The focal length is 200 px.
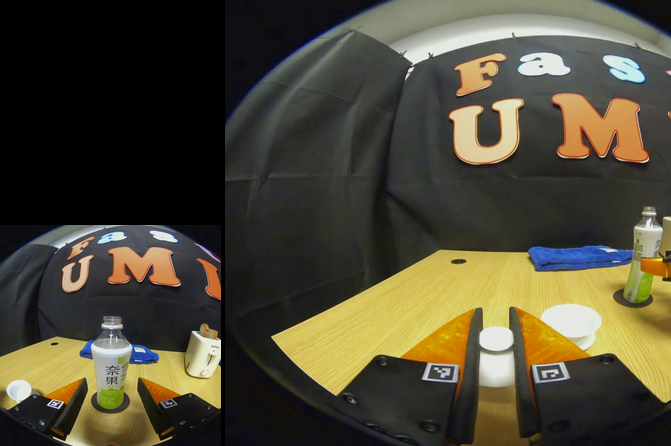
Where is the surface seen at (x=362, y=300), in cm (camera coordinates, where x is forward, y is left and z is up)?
(41.2, 21.5, -20.2)

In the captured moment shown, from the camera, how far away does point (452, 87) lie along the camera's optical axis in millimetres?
761

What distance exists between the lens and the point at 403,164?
2.911 ft

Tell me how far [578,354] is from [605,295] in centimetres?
39.9

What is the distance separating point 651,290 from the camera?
24.6 cm

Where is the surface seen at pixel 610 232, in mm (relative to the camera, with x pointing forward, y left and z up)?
(536, -577, -37)

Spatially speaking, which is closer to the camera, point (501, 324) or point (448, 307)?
point (501, 324)

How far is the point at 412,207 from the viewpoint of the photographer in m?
0.90

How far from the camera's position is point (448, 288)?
489 mm

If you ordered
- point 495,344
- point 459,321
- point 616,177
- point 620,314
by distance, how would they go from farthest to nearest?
point 616,177
point 620,314
point 459,321
point 495,344

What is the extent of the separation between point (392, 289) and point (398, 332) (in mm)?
193

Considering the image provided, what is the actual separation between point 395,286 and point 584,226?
65.8 cm

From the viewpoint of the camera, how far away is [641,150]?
16.15 inches

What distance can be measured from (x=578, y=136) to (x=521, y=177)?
28.5 cm

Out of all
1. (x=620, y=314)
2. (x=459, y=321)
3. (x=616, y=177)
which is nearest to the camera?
(x=459, y=321)

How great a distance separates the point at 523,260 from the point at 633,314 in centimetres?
46.1

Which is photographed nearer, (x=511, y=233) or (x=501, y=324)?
(x=501, y=324)

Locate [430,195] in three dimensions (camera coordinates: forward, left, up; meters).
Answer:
(0.858, 0.080, 0.135)

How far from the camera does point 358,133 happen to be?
2.253 feet

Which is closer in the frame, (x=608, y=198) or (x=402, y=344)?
(x=402, y=344)

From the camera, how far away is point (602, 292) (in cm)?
33.2

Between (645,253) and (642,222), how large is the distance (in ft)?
0.23

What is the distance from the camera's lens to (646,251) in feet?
0.72
